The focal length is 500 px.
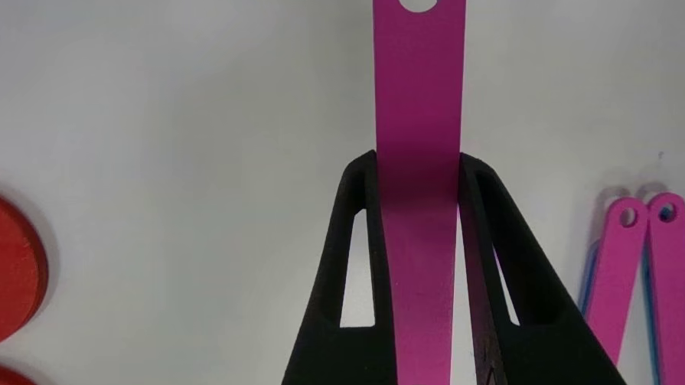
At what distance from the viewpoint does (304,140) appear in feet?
0.713

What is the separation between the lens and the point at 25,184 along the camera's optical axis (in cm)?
21.6

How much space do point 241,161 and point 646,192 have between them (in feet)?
0.627

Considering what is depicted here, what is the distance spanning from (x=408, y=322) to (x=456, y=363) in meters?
0.121

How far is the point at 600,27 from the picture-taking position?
0.214 metres

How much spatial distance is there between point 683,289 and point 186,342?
23.5 cm

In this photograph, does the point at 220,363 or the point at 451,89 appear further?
the point at 220,363

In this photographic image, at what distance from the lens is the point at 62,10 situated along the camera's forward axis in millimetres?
206

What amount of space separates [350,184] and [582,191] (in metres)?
0.158

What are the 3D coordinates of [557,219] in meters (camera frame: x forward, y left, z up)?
(0.227, -0.103, -0.013)

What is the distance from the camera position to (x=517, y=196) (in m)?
0.224

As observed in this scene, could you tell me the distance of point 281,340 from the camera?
0.231 m

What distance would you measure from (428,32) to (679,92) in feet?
0.601

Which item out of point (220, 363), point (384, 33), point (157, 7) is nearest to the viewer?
point (384, 33)

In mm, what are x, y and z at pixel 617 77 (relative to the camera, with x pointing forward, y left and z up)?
(218, -128, 53)

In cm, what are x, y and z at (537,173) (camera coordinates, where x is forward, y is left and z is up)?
(22.3, -9.1, 0.9)

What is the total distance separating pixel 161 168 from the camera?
21.7 cm

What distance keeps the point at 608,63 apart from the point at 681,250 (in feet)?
0.312

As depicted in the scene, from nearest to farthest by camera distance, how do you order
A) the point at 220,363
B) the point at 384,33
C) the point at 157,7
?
1. the point at 384,33
2. the point at 157,7
3. the point at 220,363

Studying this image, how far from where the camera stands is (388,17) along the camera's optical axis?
0.104m

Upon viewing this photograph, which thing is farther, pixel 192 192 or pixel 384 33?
pixel 192 192

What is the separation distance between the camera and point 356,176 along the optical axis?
11.6 centimetres
